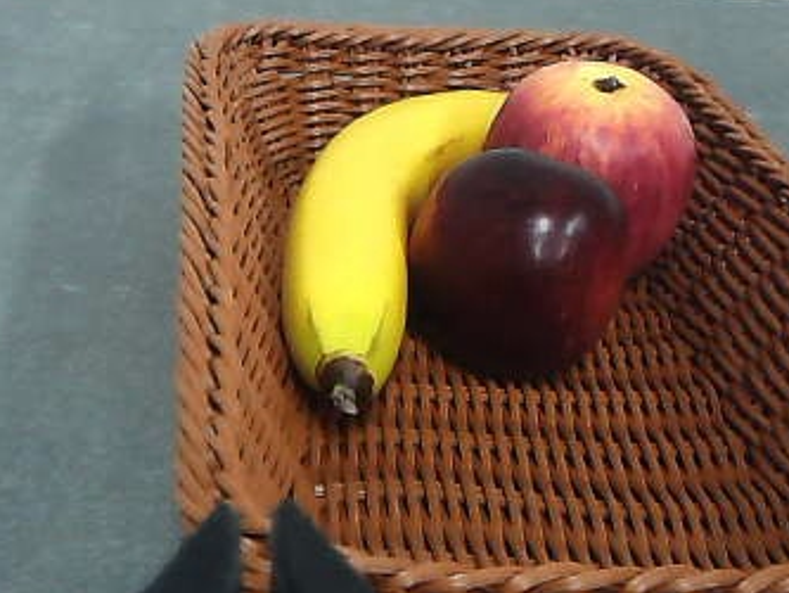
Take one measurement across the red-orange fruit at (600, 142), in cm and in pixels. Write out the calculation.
Actual size ≈ 6.8 cm
Edges: (528, 75), (681, 217)
Size in the image = √((681 - 528)² + (217 - 75)²) = 209 px
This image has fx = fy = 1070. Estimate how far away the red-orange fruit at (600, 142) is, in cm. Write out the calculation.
Distance = focal length × actual size / size in the image = 1070 × 6.8 / 209 = 34.8 cm
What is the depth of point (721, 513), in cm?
28.9
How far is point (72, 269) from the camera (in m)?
0.384
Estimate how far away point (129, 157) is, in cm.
46.2
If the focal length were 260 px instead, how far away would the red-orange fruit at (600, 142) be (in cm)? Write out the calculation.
Distance = focal length × actual size / size in the image = 260 × 6.8 / 209 = 8.5 cm
